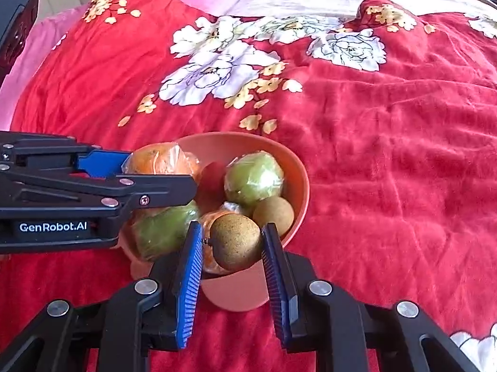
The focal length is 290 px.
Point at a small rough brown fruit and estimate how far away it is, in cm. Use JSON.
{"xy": [276, 210], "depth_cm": 17.2}
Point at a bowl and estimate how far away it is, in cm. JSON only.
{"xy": [239, 291], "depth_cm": 15.2}
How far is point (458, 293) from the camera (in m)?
0.11
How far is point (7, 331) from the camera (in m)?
0.16
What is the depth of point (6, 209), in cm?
7.5
